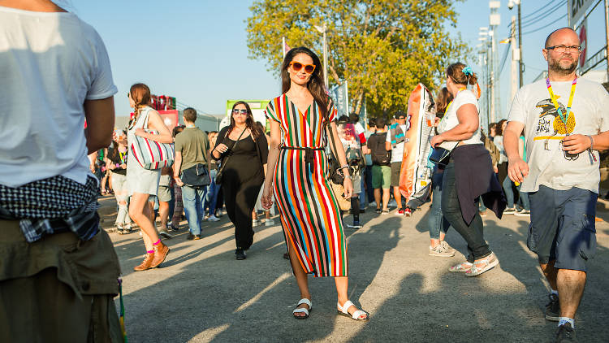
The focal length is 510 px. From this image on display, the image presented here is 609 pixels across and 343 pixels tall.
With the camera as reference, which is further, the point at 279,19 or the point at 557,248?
the point at 279,19

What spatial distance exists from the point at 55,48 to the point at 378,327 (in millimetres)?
2912

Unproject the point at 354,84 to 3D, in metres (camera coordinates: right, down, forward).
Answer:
(2.80, -4.85, 28.81)

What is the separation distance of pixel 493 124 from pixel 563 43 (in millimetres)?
8755

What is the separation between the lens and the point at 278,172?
4.04 metres

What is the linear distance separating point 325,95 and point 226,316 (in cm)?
195

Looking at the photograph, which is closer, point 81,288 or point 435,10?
point 81,288

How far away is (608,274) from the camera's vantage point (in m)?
5.07

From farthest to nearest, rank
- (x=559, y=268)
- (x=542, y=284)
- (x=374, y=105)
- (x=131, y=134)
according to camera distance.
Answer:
(x=374, y=105) > (x=131, y=134) > (x=542, y=284) > (x=559, y=268)

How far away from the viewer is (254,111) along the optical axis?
768 inches

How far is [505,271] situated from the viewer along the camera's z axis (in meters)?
5.39

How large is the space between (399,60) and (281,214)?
26.7m

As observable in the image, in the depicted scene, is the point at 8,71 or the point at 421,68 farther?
the point at 421,68

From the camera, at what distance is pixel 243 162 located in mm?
6824

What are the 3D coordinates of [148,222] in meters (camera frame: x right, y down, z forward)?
(-1.74, 0.56, 5.71)

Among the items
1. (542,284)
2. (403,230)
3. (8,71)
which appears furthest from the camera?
(403,230)

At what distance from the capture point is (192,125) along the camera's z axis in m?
8.47

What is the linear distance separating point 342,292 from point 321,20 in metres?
26.2

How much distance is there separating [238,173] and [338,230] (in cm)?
311

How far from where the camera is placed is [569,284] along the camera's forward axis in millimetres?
3330

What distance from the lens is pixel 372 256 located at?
20.9 feet

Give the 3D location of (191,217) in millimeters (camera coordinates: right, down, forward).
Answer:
(-1833, 743, 8320)

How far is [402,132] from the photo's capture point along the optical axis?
35.2 ft
